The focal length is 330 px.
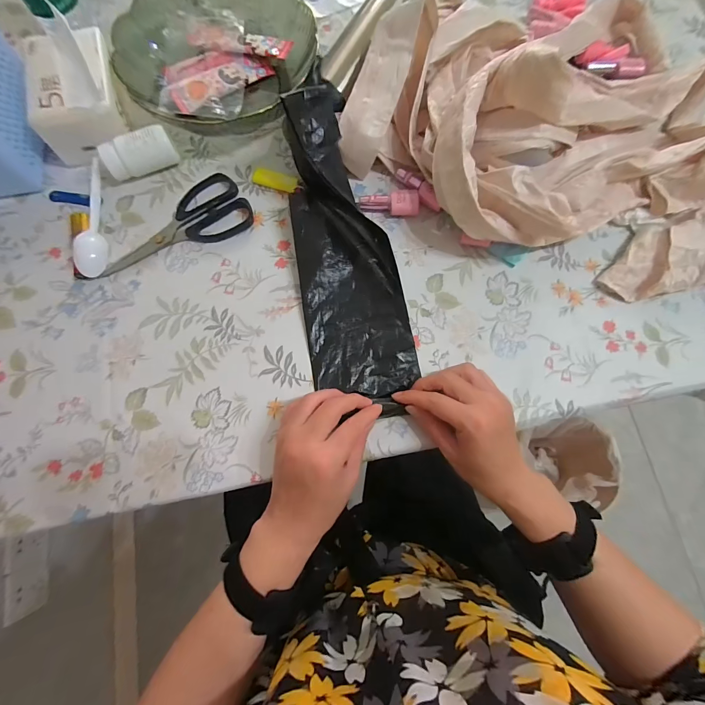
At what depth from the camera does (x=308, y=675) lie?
240 mm

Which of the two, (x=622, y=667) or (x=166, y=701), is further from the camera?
(x=622, y=667)

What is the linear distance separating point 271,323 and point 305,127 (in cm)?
20.4

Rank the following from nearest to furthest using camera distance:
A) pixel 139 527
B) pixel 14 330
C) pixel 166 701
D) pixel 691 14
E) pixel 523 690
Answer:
1. pixel 523 690
2. pixel 166 701
3. pixel 14 330
4. pixel 691 14
5. pixel 139 527

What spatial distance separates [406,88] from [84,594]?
115.4 cm

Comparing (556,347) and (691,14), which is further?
(691,14)

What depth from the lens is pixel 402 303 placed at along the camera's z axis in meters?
0.36

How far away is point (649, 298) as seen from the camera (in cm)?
38.1

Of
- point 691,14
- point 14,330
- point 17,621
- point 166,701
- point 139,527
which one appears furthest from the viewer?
point 139,527

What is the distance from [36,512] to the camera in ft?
1.03

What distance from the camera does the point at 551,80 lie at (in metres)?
0.30

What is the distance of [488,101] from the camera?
0.35 m

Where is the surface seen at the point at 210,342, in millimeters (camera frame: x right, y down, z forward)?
(-155, -11, 359)

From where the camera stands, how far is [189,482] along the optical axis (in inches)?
12.67

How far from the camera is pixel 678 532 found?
1.00 meters

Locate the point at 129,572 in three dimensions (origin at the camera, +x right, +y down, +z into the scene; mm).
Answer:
(-601, 592, 888)

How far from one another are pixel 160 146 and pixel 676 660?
67.8 cm

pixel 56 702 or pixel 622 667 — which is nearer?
pixel 622 667

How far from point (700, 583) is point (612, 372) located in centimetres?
116.4

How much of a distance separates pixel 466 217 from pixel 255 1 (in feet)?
1.41

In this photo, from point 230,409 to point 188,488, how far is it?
84 mm

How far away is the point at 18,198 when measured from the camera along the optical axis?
1.287ft

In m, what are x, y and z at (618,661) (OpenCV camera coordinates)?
(0.226, 0.262, 0.280)
